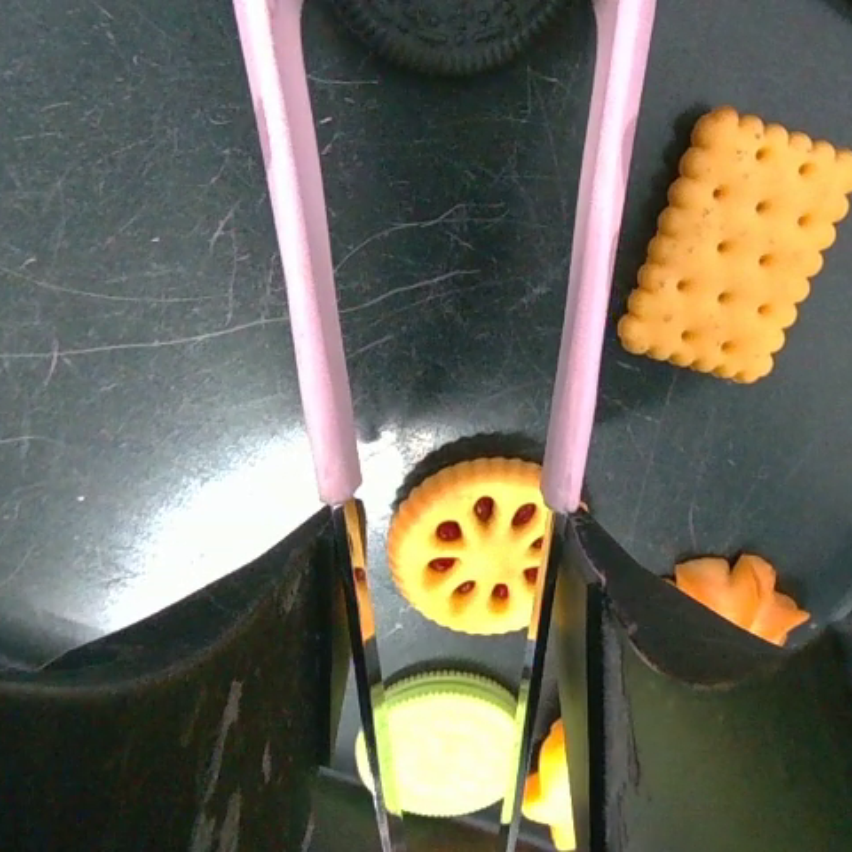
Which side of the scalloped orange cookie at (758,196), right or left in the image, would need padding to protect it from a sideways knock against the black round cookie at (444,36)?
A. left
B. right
A
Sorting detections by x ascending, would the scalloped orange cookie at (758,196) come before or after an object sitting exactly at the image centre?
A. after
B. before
A
